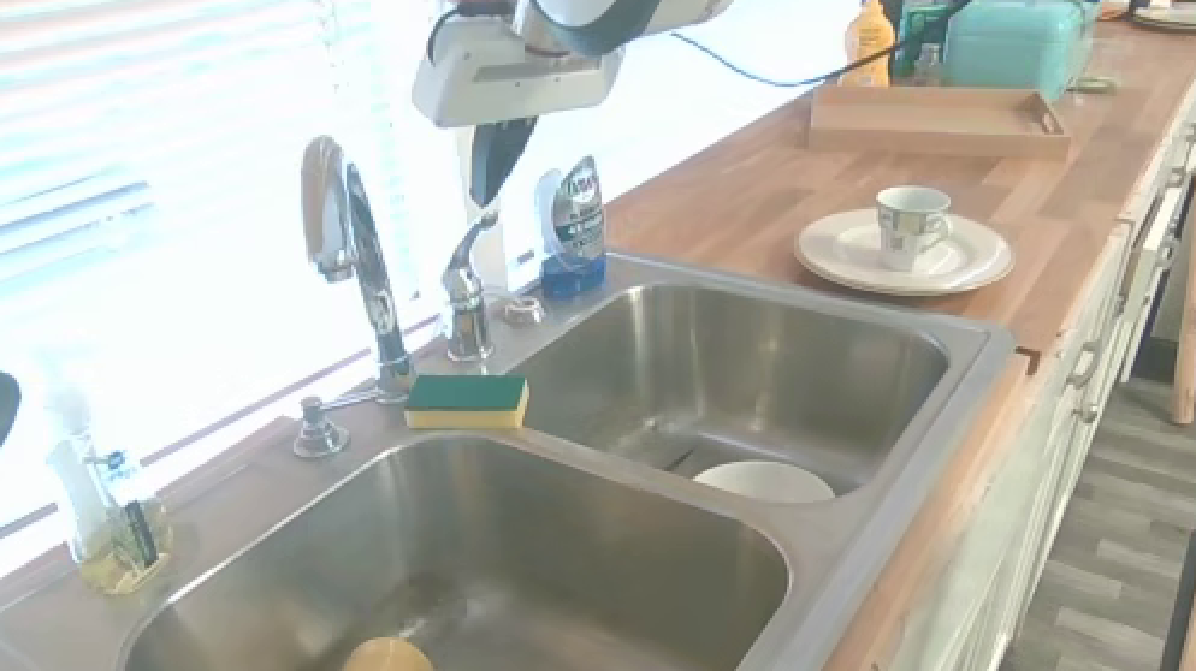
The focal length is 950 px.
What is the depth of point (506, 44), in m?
0.726
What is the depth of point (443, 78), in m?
0.709
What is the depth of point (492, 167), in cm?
83.1
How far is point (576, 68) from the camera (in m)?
0.806
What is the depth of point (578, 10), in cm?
59.0
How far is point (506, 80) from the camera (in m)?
0.755
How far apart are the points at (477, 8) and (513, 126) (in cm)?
12.2
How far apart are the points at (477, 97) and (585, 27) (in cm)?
17.6
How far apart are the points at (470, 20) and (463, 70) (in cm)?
3.6
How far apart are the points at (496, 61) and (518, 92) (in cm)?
4.4
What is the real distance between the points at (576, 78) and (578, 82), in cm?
0.7
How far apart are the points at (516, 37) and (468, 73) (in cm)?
4.9
